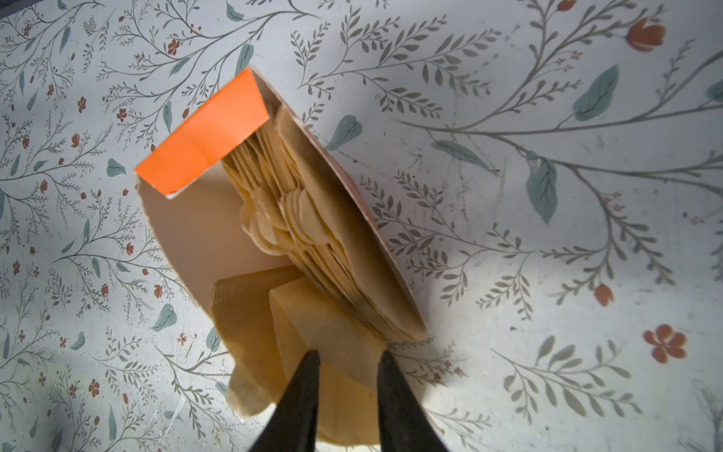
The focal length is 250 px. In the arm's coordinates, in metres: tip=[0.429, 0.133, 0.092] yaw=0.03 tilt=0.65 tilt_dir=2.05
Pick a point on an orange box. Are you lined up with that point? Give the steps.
Orange box: pixel (203, 133)
Going straight down, the gripper lands at: (385, 313)
Offset right in the picture ~ -0.038 m
Offset up in the picture ~ 0.075 m
Picture right, in the arm's axes = (cos(yaw), sin(yaw)) = (cos(0.03), sin(0.03)) = (1.000, 0.030)
Picture up, in the arm's axes = (-sin(yaw), cos(yaw)) = (-0.030, 1.000)
Move = offset right * picture right + offset up * picture up = -0.038 * (1.000, 0.030) + 0.075 * (-0.030, 1.000) = (-0.040, 0.074) m
Goal = tip + move = (0.429, 0.133) + (-0.040, 0.074) = (0.389, 0.207) m
Distance to move = sqrt((-0.040)**2 + 0.074**2) = 0.084 m
Lined up (within 0.02 m)? 0.084 >= 0.02, so no
